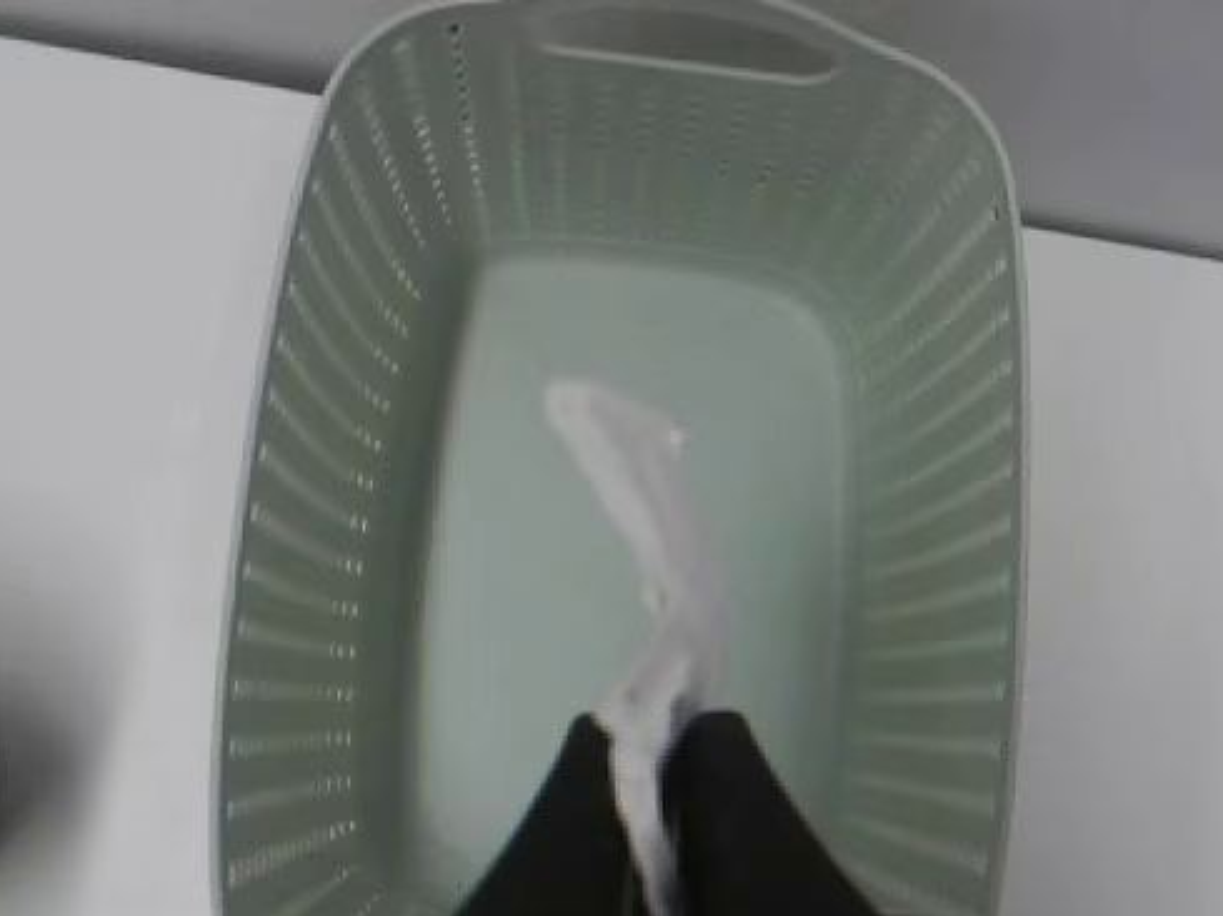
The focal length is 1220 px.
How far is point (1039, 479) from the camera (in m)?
0.33
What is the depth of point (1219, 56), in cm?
28.6
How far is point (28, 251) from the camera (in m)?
0.32
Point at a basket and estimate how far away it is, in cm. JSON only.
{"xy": [271, 574], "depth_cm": 25.2}
